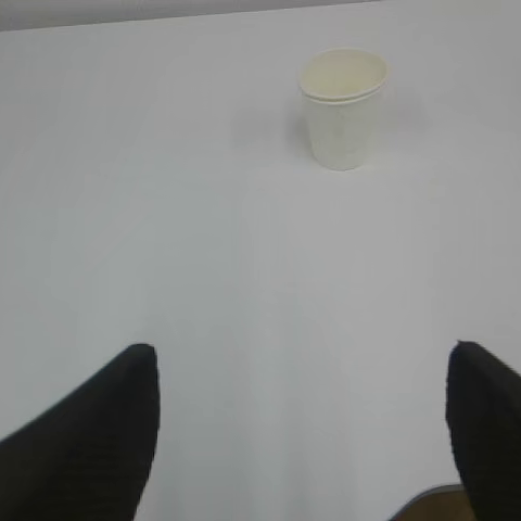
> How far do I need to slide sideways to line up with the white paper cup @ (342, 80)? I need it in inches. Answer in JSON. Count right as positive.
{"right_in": 1.5}
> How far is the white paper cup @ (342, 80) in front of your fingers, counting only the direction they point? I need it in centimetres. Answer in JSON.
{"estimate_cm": 39.7}
